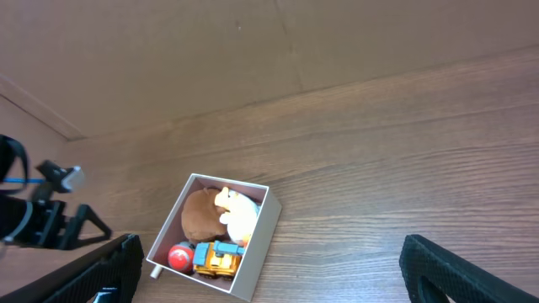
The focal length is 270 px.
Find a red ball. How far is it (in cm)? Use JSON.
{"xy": [180, 252], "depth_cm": 52.1}
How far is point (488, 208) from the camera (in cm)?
45.7
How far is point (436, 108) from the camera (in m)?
0.60
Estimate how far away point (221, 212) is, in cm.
56.2
